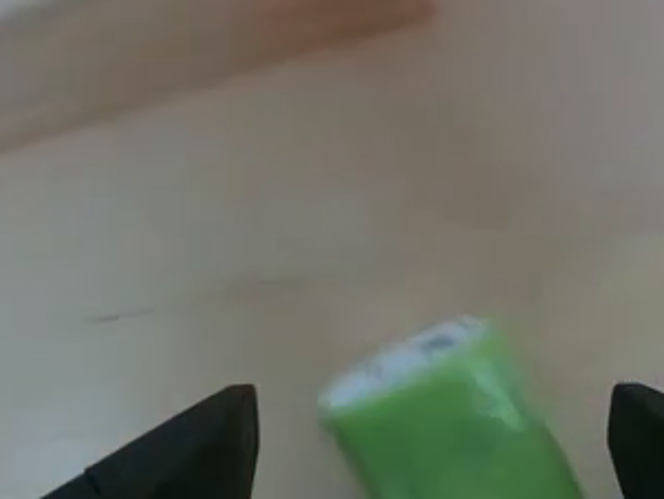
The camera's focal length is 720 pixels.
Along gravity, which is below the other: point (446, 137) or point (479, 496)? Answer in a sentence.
Point (446, 137) is lower.
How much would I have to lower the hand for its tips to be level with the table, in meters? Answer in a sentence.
The drop is 0.015 m.
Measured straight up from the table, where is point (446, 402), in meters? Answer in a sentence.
Its height is 0.028 m.
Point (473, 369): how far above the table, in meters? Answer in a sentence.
It's 0.027 m up.
